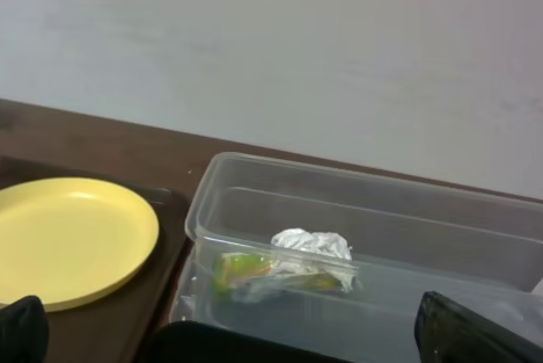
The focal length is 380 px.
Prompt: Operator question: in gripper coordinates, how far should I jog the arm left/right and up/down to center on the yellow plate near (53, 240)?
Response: You'd move 16.4 cm left and 12.1 cm down.

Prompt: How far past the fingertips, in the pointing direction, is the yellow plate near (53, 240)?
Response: 23.4 cm.

